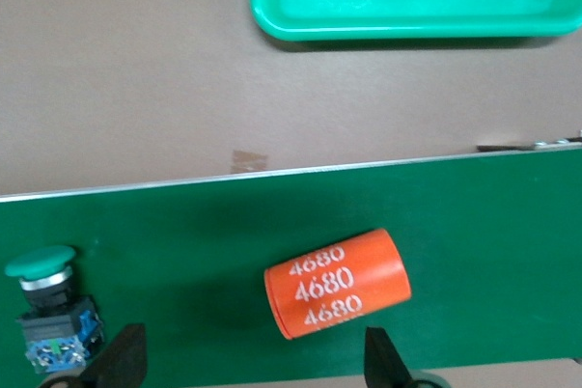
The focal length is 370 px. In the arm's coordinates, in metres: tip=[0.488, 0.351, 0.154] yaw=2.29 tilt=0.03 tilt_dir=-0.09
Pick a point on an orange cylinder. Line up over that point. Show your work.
Orange cylinder: at (338, 283)
Spot straight below the gripper: (267, 282)
Offset right in the image ≈ 0.043 m
Offset up in the image ≈ 0.001 m
Image right, in the arm's axes = (cos(yaw), sin(yaw)) = (cos(2.29), sin(2.29)) = (-0.659, 0.752)
Image up, in the arm's axes = (-sin(yaw), cos(yaw)) = (-0.752, -0.659)
Move = offset right × image right + offset up × image up = 0.043 × (-0.659, 0.752) + 0.001 × (-0.752, -0.659) = (-0.029, 0.032) m
Target = tip + move = (0.488, 0.351) + (-0.029, 0.032) = (0.459, 0.383) m
Length of the move = √((-0.029)² + 0.032²) = 0.043 m
Lined up already (within 0.02 m)? 0.043 ≥ 0.02, so no
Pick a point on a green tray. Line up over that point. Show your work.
Green tray: at (410, 11)
Spot straight below the gripper: (267, 282)
Offset right in the image ≈ 0.110 m
Offset up in the image ≈ 0.188 m
Image right, in the arm's axes = (cos(yaw), sin(yaw)) = (cos(2.29), sin(2.29)) = (-0.659, 0.752)
Image up, in the arm's axes = (-sin(yaw), cos(yaw)) = (-0.752, -0.659)
Move = offset right × image right + offset up × image up = 0.110 × (-0.659, 0.752) + 0.188 × (-0.752, -0.659) = (-0.214, -0.041) m
Target = tip + move = (0.488, 0.351) + (-0.214, -0.041) = (0.274, 0.310) m
Length of the move = √((-0.214)² + (-0.041)²) = 0.218 m
Lined up already (within 0.02 m)? 0.218 ≥ 0.02, so no
